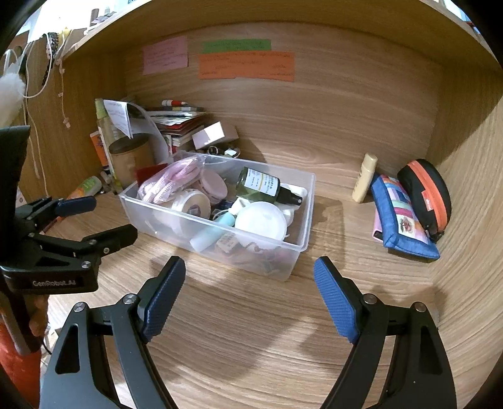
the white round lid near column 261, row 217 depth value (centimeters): 23.8
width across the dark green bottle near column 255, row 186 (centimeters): 3.4
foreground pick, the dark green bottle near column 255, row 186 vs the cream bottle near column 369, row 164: dark green bottle
